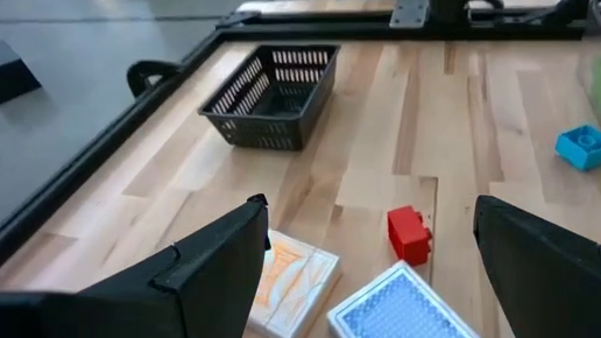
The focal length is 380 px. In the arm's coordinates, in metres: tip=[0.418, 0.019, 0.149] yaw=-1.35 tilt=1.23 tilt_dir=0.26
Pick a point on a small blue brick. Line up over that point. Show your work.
Small blue brick: at (586, 147)
Where the gripper would land: below the image
Gap right in the image ≈ 0.187 m
Gap up in the image ≈ 0.176 m
Image right, in the arm's axes = (cos(yaw), sin(yaw)) = (cos(-1.35), sin(-1.35)) = (0.219, -0.976)
Image up, in the arm's axes = (-sin(yaw), cos(yaw)) = (0.976, 0.219)
Move = gap right × image right + gap up × image up = 0.187 × (0.219, -0.976) + 0.176 × (0.976, 0.219) = (0.213, -0.144) m
New position = tip + move = (0.418, 0.019) + (0.213, -0.144) = (0.631, -0.125) m
Distance to move = √(0.213² + (-0.144)²) = 0.257 m
Already lined up (within 0.02 m)? 0.257 ≥ 0.02, so no
